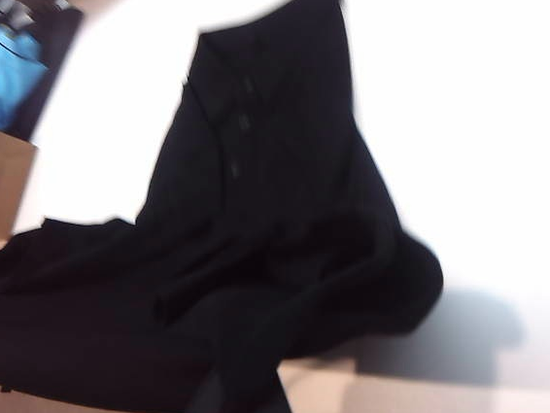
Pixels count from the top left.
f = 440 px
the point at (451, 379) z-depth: 24.5 cm
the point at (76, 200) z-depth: 63.8 cm
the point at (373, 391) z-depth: 27.2 cm
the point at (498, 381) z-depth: 22.9 cm
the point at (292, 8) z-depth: 42.1 cm
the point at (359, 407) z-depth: 27.5 cm
